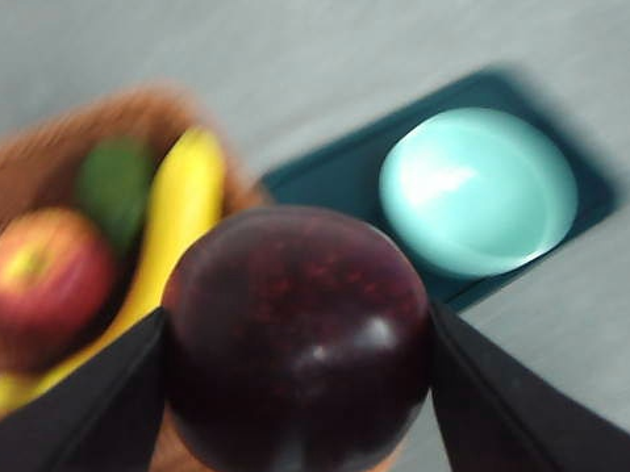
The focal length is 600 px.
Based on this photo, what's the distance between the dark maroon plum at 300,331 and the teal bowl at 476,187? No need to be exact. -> about 398 millimetres
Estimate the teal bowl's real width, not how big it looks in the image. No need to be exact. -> about 121 millimetres
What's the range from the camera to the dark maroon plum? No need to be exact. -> about 98 millimetres
